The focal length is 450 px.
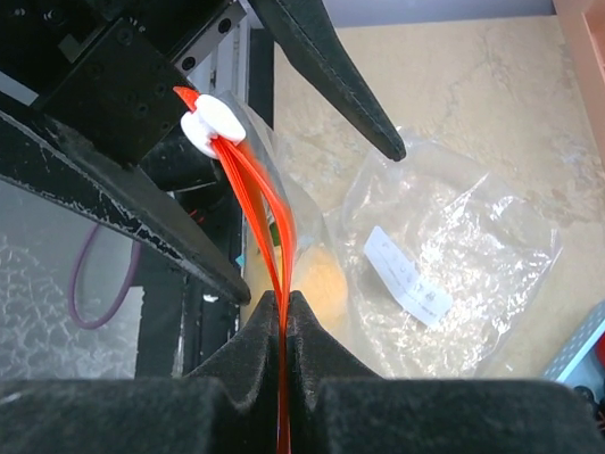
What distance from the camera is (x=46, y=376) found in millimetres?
461

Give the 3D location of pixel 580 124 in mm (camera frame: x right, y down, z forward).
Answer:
(338, -124, 557)

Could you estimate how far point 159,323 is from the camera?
477 mm

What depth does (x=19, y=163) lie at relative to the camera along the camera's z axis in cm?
11.9

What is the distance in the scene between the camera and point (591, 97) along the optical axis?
0.55 m

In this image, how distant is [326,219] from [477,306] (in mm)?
187

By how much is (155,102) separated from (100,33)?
31mm

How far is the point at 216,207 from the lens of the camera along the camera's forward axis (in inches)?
20.48

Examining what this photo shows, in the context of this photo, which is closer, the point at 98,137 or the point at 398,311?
the point at 98,137

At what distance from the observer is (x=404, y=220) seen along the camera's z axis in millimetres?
504

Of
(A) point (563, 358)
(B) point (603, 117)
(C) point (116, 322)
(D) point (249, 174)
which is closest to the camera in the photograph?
(D) point (249, 174)

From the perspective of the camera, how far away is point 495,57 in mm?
603

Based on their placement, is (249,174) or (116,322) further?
(116,322)

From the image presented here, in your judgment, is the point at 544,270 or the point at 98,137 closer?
the point at 98,137

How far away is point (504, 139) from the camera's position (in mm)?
554

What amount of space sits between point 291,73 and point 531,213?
347 millimetres

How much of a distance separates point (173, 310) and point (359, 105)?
15.78 inches

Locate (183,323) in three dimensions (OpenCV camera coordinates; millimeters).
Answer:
(-129, 105, 476)

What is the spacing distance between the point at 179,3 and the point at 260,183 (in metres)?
0.08

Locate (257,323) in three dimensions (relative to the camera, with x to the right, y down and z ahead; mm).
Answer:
(-11, 24, 107)

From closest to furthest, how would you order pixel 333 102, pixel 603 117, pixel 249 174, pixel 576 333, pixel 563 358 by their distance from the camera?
pixel 249 174 < pixel 333 102 < pixel 563 358 < pixel 576 333 < pixel 603 117

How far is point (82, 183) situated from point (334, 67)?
3.17 inches

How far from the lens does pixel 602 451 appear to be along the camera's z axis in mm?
32
